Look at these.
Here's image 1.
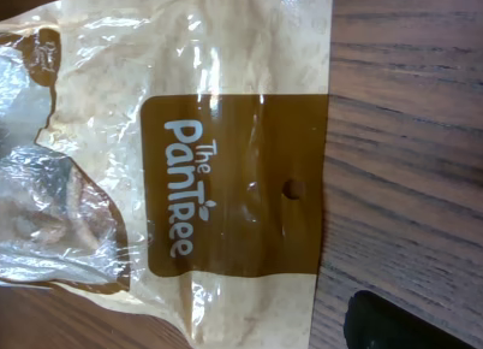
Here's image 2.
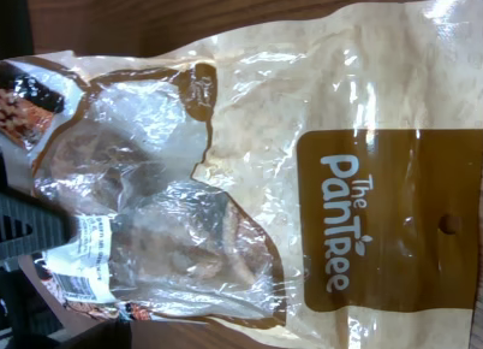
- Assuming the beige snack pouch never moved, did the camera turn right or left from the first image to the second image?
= left
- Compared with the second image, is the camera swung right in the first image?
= yes
